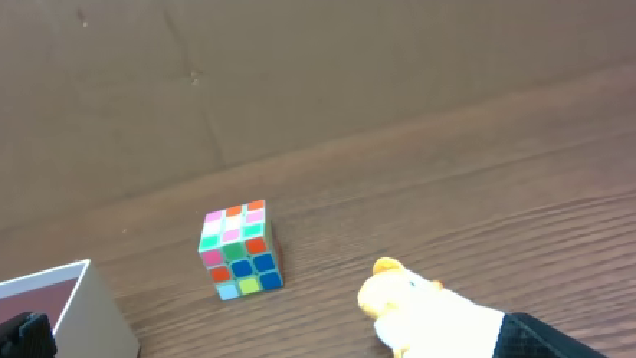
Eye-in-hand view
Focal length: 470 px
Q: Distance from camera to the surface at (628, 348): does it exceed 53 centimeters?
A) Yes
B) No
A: B)
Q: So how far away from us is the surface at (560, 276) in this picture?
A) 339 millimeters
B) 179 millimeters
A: A)
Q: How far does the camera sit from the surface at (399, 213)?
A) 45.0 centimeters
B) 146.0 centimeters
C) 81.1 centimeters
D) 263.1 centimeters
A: A)
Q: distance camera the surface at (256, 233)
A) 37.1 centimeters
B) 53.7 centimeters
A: A)
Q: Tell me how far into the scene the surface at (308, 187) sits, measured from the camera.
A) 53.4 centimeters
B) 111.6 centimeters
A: A)
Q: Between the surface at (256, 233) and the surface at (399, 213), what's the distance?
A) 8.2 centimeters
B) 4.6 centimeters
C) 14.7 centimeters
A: C)
